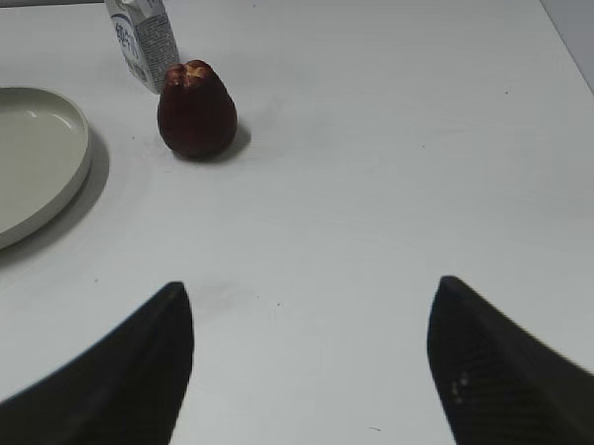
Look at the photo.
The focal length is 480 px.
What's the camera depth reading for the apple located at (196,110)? around 43.5 centimetres
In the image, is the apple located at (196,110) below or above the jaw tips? above
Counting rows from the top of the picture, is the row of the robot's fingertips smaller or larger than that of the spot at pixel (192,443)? smaller
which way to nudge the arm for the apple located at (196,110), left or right left
